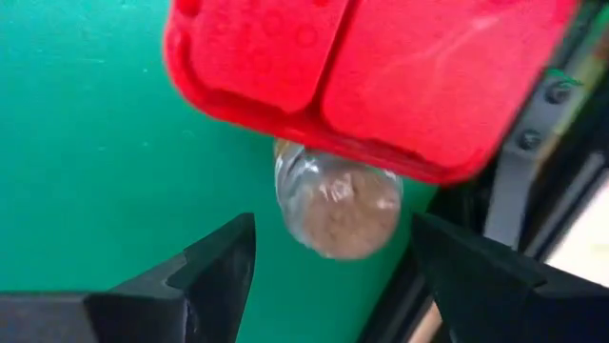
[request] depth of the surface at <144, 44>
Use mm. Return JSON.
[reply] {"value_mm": 122}
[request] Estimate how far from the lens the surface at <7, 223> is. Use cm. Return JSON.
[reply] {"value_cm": 14.6}
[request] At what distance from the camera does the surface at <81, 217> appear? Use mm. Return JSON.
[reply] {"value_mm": 149}
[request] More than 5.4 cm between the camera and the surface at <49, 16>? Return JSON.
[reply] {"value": true}
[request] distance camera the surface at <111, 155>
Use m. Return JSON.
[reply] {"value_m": 0.139}
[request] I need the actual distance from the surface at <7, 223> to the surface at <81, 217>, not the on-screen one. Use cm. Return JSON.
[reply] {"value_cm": 3.2}
